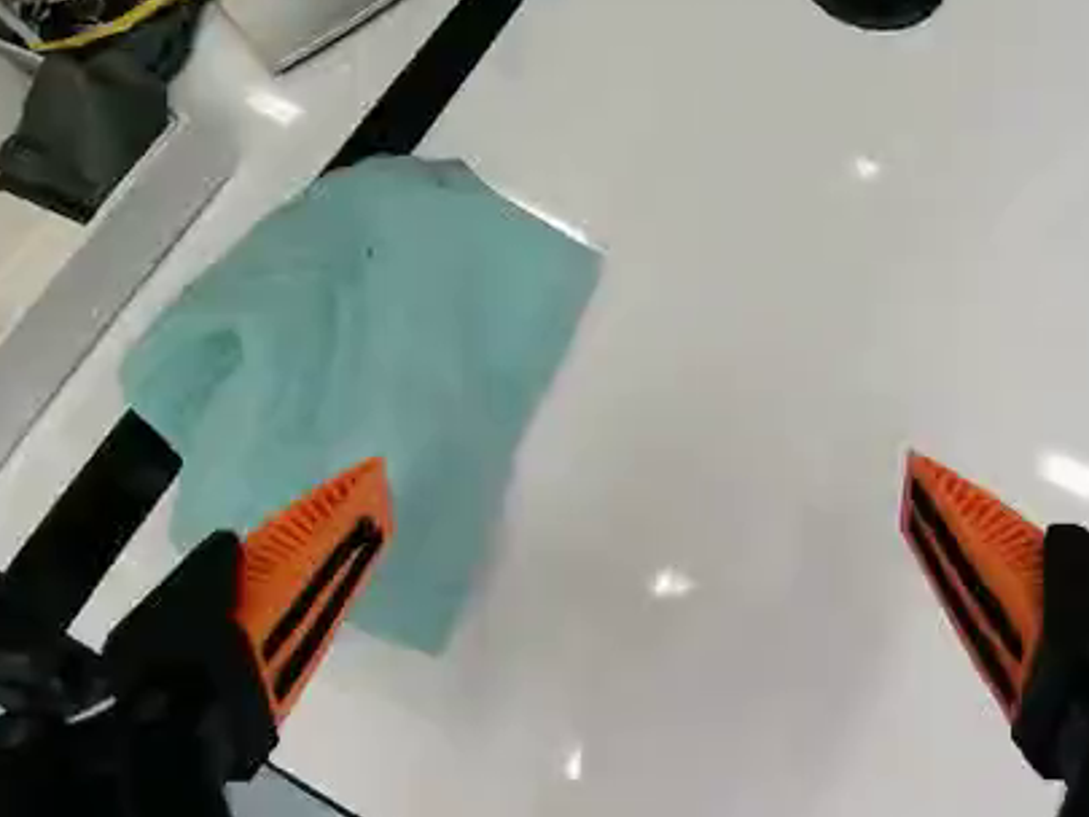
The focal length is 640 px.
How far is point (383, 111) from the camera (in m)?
0.405
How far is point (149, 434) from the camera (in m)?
0.328
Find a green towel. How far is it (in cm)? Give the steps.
Position in the image: (388, 321)
Edges: (184, 294), (518, 443)
Apparent size = √((518 − 184)² + (443 − 294)²) = 366 px
Actual size ≈ 14.4 cm
Distance = focal length × actual size ÷ apparent size = 640 × 14.4 ÷ 366 = 25.2 cm
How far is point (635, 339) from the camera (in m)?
0.291
